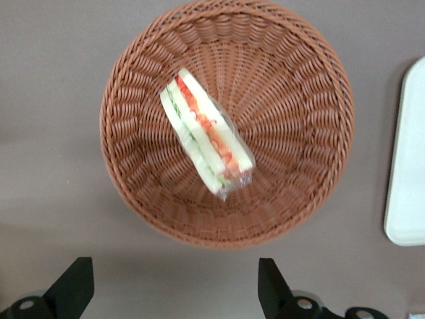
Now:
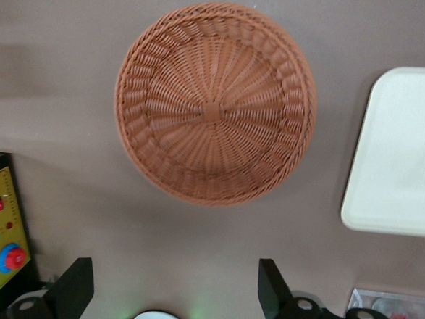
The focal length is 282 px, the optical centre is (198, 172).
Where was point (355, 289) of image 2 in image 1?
[411, 315]
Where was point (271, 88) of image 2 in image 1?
[290, 94]
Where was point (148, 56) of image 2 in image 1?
[138, 74]
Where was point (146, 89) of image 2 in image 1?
[137, 116]
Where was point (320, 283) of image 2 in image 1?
hidden
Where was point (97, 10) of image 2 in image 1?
[64, 28]
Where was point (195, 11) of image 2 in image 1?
[194, 11]
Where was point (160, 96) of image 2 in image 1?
[156, 123]
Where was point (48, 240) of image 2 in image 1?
out of view
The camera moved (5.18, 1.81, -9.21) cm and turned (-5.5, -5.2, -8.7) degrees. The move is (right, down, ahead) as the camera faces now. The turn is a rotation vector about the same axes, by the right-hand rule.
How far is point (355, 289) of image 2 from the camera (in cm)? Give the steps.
Match in image 1: (411, 315)
Lens distortion: small
Corrected for the turn = (411, 315) rotated by (5.5, 5.2, 8.7) degrees = (418, 324)
Disparity in x = 418 - 355 = 63 px
Pixels from centre = 418 - 198 = 220 px
Depth = (focal length * move right - pixels from centre * move ahead) / disparity = (282 * 5.18 - 220 * (-9.21)) / 63 = (1460.76 - (-2026.2)) / 63 = 3486.96 / 63 = 55.3 cm
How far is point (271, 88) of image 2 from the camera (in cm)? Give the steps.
Match in image 1: (290, 94)
Lens distortion: small
Corrected for the turn = (290, 94) rotated by (5.5, 5.2, 8.7) degrees = (336, 79)
Disparity in x = 336 - 271 = 65 px
Pixels from centre = 336 - 198 = 138 px
Depth = (focal length * move right - pixels from centre * move ahead) / disparity = (282 * 5.18 - 138 * (-9.21)) / 65 = (1460.76 - (-1270.98)) / 65 = 2731.74 / 65 = 42.0 cm
